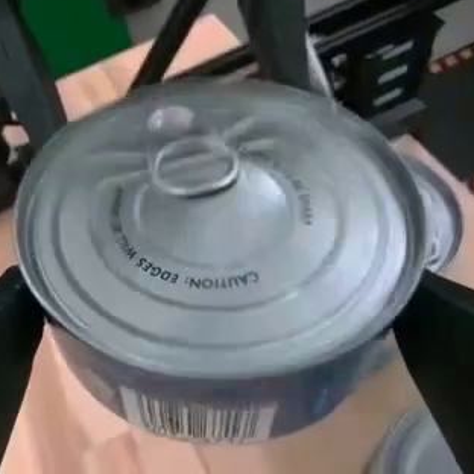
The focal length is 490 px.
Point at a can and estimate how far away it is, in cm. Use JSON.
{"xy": [222, 236], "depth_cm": 9.4}
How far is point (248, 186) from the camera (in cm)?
9.9
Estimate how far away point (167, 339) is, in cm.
8.6
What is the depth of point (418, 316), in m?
0.093
